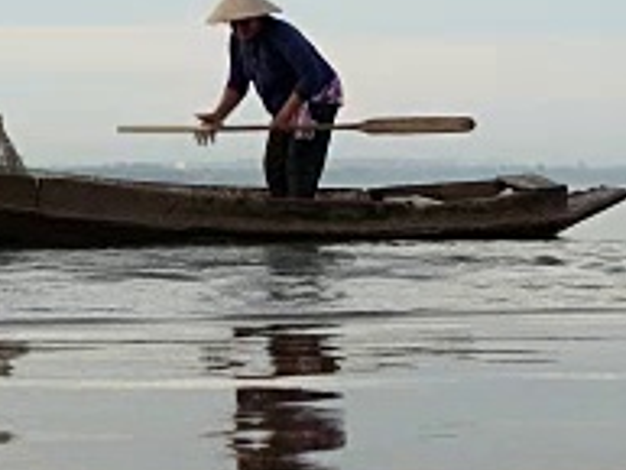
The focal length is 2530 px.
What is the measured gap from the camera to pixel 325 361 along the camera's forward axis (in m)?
11.9

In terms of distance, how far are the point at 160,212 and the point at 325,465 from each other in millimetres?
16298

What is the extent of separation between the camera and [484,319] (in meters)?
15.3

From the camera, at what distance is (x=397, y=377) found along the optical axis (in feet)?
35.8

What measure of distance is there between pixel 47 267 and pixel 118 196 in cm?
299

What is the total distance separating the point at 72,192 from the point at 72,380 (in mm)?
13068

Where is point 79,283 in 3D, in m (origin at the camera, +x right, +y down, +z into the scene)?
(-1.74, 0.36, 18.99)

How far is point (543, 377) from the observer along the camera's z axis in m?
11.0

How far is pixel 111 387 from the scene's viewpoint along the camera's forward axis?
10550mm

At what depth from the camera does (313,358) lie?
477 inches

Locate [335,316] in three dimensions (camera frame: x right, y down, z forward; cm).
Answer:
(14, 50, 1549)

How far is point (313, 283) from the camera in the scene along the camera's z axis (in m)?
18.9

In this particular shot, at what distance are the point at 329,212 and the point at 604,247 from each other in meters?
4.13

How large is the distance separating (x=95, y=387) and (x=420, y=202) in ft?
48.2

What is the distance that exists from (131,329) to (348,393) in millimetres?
4479

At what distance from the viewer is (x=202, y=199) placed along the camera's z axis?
77.8 ft

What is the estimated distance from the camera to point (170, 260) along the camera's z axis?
21.9m

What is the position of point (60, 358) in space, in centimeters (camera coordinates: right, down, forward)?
(-121, 59, 1225)
